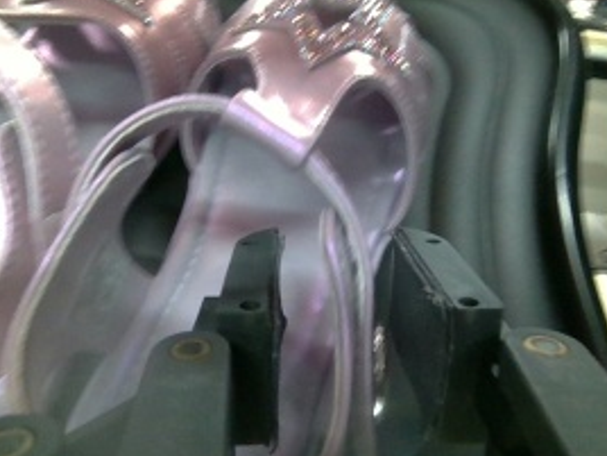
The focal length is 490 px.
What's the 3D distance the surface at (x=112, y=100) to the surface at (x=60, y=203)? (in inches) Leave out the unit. 2.8
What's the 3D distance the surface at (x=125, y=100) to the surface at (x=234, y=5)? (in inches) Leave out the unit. 3.2
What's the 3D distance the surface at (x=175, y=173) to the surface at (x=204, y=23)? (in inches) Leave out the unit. 2.0
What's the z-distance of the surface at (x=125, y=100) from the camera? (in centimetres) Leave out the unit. 15.4
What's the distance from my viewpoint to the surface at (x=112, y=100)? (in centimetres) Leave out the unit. 15.4
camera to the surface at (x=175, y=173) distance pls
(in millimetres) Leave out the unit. 162
